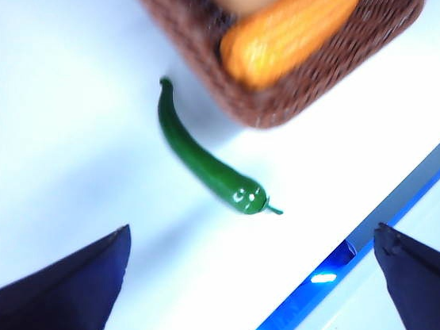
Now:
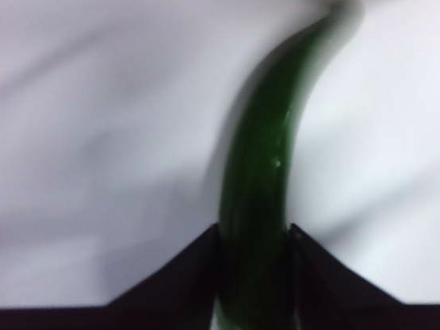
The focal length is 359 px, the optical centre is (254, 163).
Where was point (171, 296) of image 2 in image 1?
on the gripper
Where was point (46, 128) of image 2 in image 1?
[117, 148]
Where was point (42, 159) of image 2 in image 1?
[116, 160]
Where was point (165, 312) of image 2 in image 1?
on the gripper
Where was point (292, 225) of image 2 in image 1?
on the gripper
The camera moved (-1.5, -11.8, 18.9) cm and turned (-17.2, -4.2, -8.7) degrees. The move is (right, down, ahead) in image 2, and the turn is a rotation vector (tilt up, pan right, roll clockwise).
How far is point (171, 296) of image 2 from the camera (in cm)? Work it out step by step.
Match in image 1: it moves with the camera, so can't triangulate
Depth ~ 8.3 cm
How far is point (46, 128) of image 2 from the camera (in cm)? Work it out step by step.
Match in image 1: (117, 148)
Lens distortion: small
Corrected for the turn = (117, 148) rotated by (17.2, 4.2, 8.7) degrees = (151, 17)
Disparity in y = 17 - 128 = -111 px
Pixels from centre = 17 - 163 = -146 px
Depth = (focal length * move down - pixels from centre * move ahead) / disparity = (359 * (-11.8) - (-146) * 18.9) / (-111) = (-4236.2 - (-2759.4)) / (-111) = -1476.8 / (-111) = 13.3 cm
